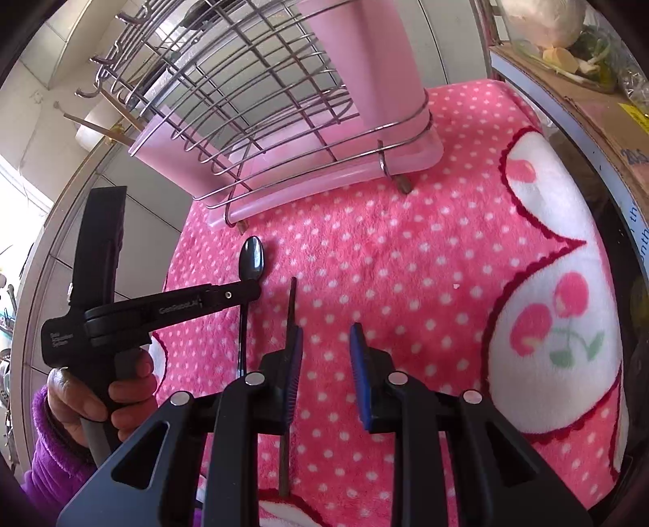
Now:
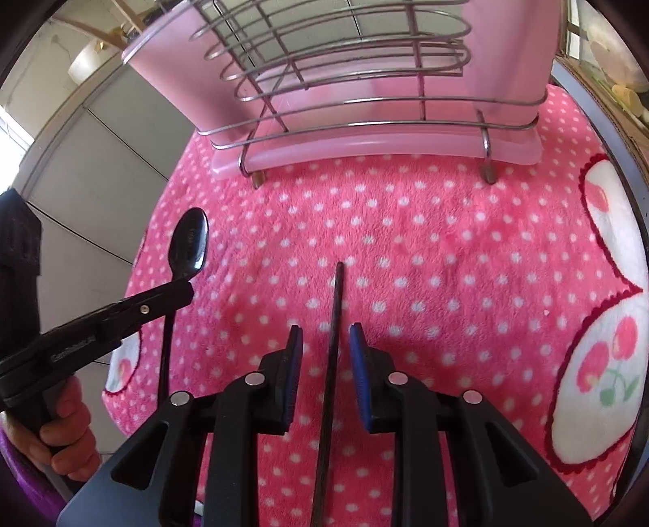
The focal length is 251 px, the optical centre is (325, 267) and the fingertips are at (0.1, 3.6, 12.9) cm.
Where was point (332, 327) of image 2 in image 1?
[288, 323]
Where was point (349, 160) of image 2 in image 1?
[301, 202]
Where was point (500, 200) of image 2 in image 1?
[413, 204]
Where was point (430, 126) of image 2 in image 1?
[341, 164]
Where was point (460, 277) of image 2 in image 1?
[376, 272]
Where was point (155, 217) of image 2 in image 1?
[172, 264]
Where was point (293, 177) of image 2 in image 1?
[264, 222]
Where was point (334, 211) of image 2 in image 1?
[291, 242]
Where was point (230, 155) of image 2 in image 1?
[220, 212]
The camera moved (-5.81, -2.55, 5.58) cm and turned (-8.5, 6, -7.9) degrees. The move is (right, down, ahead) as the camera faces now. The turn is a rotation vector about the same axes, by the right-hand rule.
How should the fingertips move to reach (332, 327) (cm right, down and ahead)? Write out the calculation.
Same point in image 1: (288, 323)
Lens distortion: small
Corrected for the turn = (288, 323) rotated by (8.5, -6, 7.9) degrees = (257, 278)
Disparity in x = 257 - 332 = -75 px
Pixels from centre = 257 - 325 = -68 px
Depth = (focal length * move right - pixels from centre * move ahead) / disparity = (251 * (-5.81) - (-68) * 5.58) / (-75) = (-1458.31 - (-379.44)) / (-75) = -1078.87 / (-75) = 14.4 cm
Right of the camera = (x - centre x) * depth / focal length = (332 - 325) * 14.4 / 251 = 0.4 cm
Down from the camera = (y - centre y) * depth / focal length = (327 - 267) * 14.4 / 251 = 3.4 cm
From the fingertips = (right, down, depth) - fingertips = (0.4, 3.4, 14.4) - (0.1, 3.6, 12.9) = (0.3, -0.2, 1.5) cm
Is that point where the fingertips would close? maybe
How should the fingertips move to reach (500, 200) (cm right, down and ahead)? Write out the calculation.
Same point in image 1: (413, 204)
Lens distortion: too large to triangulate
Depth by eye ~ 13.4 cm
Right of the camera ~ 11.8 cm
Down from the camera ~ -4.5 cm
From the fingertips = (right, down, depth) - fingertips = (11.8, -4.5, 13.4) - (0.1, 3.6, 12.9) = (11.7, -8.1, 0.5) cm
Is that point where the fingertips would close? no
